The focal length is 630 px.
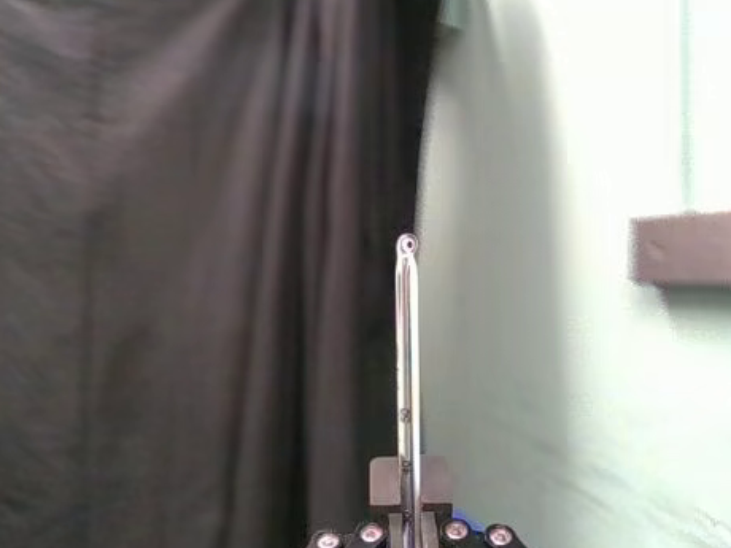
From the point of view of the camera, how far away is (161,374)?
4.071 feet

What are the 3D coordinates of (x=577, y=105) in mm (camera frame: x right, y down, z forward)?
(337, -268, 979)

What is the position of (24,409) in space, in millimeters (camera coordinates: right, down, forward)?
(-671, 266, 1240)

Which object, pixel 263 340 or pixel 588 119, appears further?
pixel 263 340

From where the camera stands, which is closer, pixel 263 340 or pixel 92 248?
pixel 263 340

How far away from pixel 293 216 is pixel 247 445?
1.350 ft

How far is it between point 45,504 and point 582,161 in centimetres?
117.9

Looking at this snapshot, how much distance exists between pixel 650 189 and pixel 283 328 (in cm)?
63.7

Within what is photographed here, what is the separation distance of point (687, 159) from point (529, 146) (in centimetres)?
34.8

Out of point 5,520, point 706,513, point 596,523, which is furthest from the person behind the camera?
point 5,520

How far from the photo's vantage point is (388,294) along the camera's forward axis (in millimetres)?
1113

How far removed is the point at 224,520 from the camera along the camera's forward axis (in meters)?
1.154

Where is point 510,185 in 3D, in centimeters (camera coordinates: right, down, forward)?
(27.0, -16.6, 115.6)

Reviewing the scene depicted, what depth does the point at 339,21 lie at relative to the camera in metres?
1.109

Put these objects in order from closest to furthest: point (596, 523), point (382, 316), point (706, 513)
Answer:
point (706, 513) < point (596, 523) < point (382, 316)

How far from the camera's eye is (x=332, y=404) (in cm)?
97.7

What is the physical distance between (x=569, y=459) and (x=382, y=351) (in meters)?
0.349

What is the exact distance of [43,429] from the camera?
4.063 feet

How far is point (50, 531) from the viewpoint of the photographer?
1.231 meters

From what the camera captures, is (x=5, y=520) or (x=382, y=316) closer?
(x=382, y=316)

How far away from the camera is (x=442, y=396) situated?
4.551ft

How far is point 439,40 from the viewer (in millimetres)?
1407

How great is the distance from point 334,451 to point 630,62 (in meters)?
0.720
